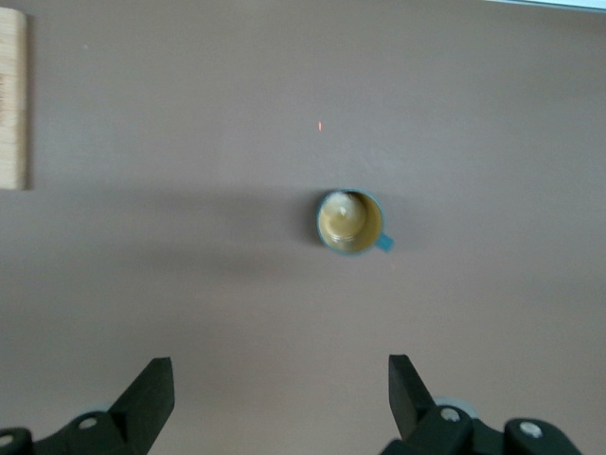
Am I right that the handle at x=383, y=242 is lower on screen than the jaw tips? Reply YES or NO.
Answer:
NO.
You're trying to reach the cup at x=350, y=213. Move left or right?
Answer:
Right, judging by the image.
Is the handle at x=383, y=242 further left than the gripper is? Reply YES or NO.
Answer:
NO.
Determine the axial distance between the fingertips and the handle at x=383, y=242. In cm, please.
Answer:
The handle at x=383, y=242: 37.4 cm.
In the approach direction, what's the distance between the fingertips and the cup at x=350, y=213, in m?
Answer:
Roughly 0.381 m ahead of the tips.
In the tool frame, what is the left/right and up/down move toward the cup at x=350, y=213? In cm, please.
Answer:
Go 8.1 cm right and 3.8 cm up.
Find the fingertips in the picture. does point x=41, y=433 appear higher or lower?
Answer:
In the picture, point x=41, y=433 appears lower than the fingertips.
